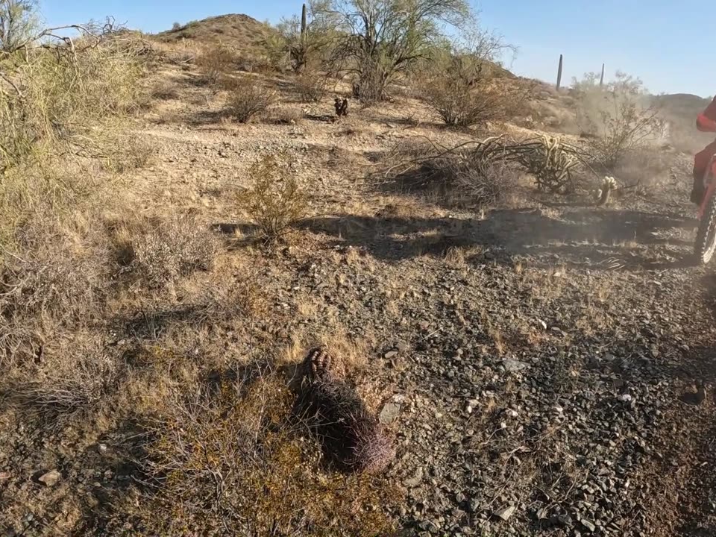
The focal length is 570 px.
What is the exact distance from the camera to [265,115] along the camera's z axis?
1327cm

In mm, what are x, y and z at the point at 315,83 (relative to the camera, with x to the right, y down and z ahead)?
(-1143, -4983, 15361)

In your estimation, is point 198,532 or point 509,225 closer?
point 198,532

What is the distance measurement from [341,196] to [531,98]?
12804mm

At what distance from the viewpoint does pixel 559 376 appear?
4675 millimetres

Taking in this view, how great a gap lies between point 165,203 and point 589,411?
6.08 metres

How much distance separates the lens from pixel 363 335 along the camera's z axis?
5.26m

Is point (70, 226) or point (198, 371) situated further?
point (70, 226)

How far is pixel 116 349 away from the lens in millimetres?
5120

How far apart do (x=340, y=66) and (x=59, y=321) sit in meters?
13.7

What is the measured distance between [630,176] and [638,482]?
6718mm

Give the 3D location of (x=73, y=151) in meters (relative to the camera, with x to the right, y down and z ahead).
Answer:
(-3.11, -1.28, 6.19)

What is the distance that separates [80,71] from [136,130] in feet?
18.5

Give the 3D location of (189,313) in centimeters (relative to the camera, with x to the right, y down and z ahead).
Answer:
(-163, 43, 545)

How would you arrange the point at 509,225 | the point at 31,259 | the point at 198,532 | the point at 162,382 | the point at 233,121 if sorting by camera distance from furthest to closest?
the point at 233,121, the point at 509,225, the point at 31,259, the point at 162,382, the point at 198,532

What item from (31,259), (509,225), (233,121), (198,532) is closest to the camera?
(198,532)

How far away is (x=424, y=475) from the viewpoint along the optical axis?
3897 millimetres

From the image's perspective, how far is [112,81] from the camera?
20.9 ft

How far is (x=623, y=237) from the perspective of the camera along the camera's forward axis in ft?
22.7

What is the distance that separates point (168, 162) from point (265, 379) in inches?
251

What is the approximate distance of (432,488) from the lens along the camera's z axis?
3.81 metres

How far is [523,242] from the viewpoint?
6.88 meters
